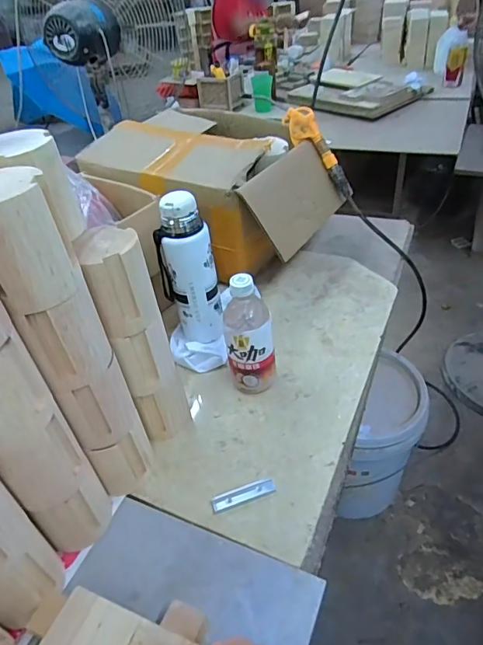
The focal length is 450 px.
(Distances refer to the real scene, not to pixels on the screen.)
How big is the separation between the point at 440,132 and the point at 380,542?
1.425 m

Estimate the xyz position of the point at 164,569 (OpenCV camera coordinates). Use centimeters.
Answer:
(-8.6, 27.4, 50.3)

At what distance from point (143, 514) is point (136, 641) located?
0.146 metres

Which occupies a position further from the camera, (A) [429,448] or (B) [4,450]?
(A) [429,448]

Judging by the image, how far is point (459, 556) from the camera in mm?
1154

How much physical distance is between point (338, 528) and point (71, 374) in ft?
3.116

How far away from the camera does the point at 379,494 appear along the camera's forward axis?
121.5cm

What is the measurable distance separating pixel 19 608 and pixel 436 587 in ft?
3.324

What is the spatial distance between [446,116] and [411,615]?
5.233 feet

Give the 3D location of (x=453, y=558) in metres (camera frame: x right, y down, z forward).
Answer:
(0.538, 0.599, 1.152)

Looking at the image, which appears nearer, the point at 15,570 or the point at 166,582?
the point at 15,570

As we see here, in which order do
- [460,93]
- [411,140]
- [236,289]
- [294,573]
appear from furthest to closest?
[460,93] → [411,140] → [236,289] → [294,573]

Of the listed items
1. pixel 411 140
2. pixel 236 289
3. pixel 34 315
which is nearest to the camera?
pixel 34 315

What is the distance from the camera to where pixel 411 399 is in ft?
3.515

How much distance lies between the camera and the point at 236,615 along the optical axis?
0.461 m

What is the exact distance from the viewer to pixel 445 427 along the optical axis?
1.435 meters

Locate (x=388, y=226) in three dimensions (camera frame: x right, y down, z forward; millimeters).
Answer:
(343, -224, 1057)

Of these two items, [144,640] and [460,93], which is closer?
[144,640]

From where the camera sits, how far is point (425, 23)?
2301 mm

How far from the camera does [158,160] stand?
84.8 cm

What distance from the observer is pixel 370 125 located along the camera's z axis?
1.778 metres

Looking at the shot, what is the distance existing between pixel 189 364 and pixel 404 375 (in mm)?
635

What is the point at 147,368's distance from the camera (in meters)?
0.547
